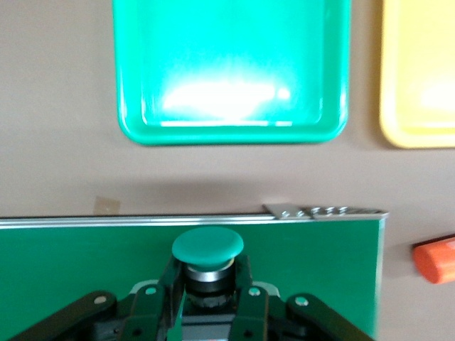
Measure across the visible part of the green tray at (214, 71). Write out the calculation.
Real size ≈ 25.1 cm
Edges: (116, 72), (348, 72)
Size in the image = 348 − 116 = 232 px
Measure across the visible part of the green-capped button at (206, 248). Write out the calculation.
Real size ≈ 3.8 cm
Edges: (172, 251), (242, 246)
Size in the image = √((242 − 172)² + (251 − 246)²) = 70 px
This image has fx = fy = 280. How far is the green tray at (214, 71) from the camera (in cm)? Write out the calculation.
Depth = focal length × real size / size in the image = 280 × 25.1 / 232 = 30.3 cm
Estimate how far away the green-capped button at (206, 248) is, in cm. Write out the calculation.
Depth = focal length × real size / size in the image = 280 × 3.8 / 70 = 15.2 cm
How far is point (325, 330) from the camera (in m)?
0.093
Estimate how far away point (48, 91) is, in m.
0.310
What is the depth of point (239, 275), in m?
0.133
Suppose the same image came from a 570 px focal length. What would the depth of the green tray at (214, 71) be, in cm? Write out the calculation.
Depth = focal length × real size / size in the image = 570 × 25.1 / 232 = 61.7 cm
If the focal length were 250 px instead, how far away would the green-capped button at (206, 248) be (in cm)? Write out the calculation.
Depth = focal length × real size / size in the image = 250 × 3.8 / 70 = 13.6 cm
